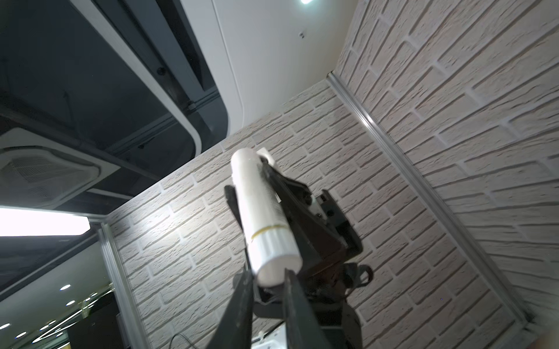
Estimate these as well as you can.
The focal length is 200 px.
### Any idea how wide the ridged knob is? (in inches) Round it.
1

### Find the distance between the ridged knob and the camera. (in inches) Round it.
4

